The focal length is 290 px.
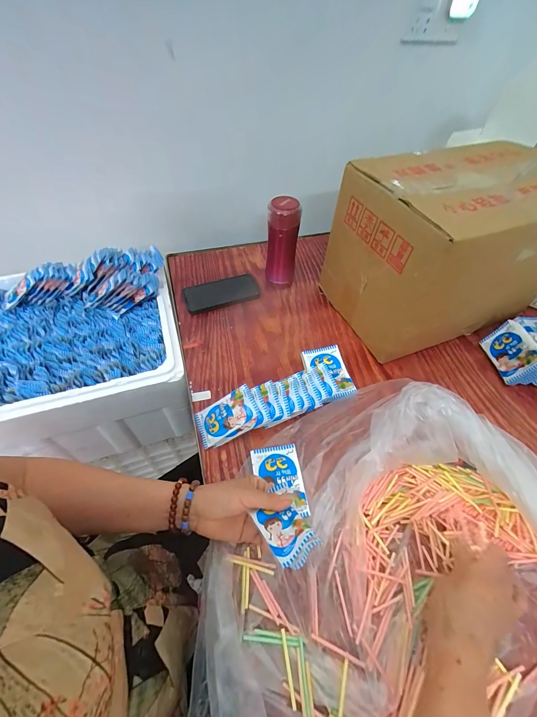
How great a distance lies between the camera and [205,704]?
11.82 inches

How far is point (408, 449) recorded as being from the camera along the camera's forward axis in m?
0.40

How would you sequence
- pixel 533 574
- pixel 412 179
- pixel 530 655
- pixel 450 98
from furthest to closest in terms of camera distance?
pixel 450 98 > pixel 412 179 > pixel 533 574 > pixel 530 655

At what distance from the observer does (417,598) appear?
0.36 metres

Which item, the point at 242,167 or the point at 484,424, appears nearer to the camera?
the point at 484,424

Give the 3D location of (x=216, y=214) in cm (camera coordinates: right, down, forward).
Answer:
(-12.1, -33.3, 68.2)

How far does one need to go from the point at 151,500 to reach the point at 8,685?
0.632 ft

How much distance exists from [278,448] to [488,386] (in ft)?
1.38

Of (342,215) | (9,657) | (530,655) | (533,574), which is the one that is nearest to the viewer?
(9,657)

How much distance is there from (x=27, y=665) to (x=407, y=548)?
0.40 metres

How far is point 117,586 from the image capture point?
351mm

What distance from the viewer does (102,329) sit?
2.078 ft

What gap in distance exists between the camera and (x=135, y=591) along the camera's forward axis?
0.36 meters

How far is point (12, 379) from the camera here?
54.1cm

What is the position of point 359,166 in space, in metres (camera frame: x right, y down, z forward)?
(0.144, -0.302, 0.465)

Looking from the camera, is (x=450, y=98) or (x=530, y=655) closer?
(x=530, y=655)

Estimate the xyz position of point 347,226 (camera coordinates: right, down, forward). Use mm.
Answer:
(143, -240, 535)

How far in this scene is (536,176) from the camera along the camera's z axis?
18.61 inches

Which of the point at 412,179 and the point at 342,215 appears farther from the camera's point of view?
the point at 342,215

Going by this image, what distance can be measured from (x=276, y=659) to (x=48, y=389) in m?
0.53

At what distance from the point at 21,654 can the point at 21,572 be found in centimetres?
4.3

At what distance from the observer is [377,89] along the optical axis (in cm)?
80.2

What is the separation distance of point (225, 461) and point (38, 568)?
0.880 feet
